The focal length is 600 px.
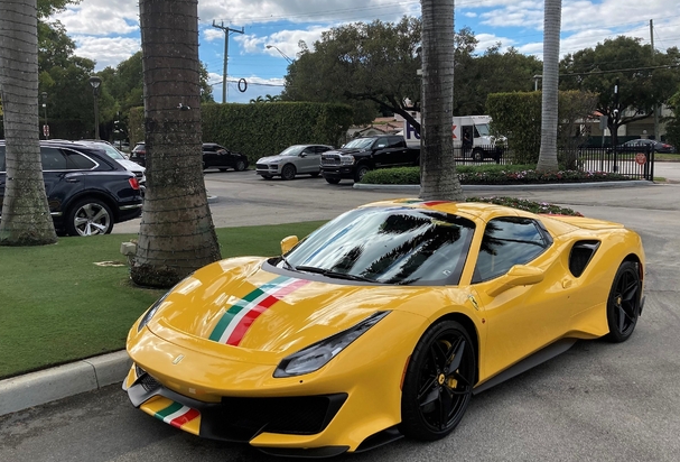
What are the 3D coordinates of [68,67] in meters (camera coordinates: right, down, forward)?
(-28.64, -17.22, 63.72)

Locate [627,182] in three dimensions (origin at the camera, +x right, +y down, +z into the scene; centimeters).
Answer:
(971, -164, 2021)

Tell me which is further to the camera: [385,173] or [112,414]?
[385,173]

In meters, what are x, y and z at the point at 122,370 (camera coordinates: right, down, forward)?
(-1.53, 0.98, 4.25)

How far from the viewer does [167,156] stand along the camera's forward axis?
580cm

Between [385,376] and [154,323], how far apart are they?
151 centimetres

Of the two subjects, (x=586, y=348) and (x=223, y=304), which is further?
(x=586, y=348)

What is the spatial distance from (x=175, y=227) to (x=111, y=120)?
7792 centimetres

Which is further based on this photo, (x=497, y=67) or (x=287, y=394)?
(x=497, y=67)

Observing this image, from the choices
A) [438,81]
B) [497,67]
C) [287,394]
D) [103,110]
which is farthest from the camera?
[103,110]

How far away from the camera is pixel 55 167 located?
9908 mm

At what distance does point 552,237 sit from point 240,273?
7.88 ft

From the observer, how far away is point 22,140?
8.02 meters

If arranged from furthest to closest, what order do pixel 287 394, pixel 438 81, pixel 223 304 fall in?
pixel 438 81 > pixel 223 304 > pixel 287 394

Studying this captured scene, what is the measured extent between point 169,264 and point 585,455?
13.4 ft

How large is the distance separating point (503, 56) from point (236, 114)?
16845mm

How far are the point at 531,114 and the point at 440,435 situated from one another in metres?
22.0

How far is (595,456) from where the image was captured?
3.17 meters

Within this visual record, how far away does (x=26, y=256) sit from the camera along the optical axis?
7.47 metres

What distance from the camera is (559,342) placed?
15.0ft

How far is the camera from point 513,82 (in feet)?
123

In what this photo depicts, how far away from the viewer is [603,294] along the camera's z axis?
15.7 feet

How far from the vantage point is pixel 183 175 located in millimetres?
5847
